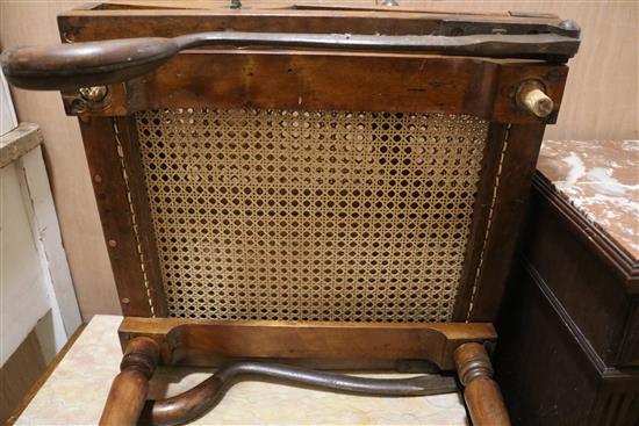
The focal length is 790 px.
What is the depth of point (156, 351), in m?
0.943
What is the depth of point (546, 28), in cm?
83.4
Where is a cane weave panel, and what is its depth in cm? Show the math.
Pixel: (310, 210)
Edges: (150, 207), (471, 214)
Apparent size = √((471 − 150)² + (214 − 207)²) = 321 px
Physical size ≈ 37.0 cm
Distance from the camera = focal length × physical size ÷ apparent size = 790 × 37.0 ÷ 321 = 91.1 cm
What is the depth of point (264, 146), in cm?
87.0
